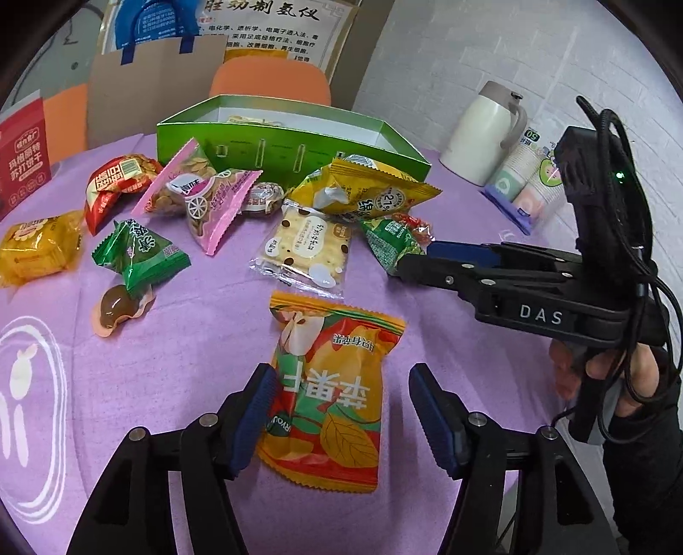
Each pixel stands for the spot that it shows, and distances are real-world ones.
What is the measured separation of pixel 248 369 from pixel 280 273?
0.066 metres

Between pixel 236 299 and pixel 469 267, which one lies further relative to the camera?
pixel 236 299

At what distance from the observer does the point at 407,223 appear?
0.799ft

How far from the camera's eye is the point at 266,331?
0.149 m

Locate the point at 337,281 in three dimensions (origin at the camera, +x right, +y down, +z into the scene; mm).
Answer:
(-4, -13, 181)

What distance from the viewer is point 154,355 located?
0.116m

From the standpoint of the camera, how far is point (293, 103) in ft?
1.055

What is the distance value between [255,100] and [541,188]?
0.537m

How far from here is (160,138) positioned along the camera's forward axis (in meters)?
0.168

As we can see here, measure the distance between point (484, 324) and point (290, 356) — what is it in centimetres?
17.6

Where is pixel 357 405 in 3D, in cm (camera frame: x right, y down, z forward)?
(0.7, 4.7, 11.0)

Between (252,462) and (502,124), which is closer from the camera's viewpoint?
(252,462)

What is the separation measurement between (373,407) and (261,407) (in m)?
0.050

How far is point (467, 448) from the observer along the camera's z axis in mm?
64

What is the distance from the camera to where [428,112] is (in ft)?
2.081

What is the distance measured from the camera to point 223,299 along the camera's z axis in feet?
0.502

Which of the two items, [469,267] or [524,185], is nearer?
[469,267]

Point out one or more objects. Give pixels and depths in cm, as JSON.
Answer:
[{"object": "orange apple-chip packet", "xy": [328, 397], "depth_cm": 10.9}]
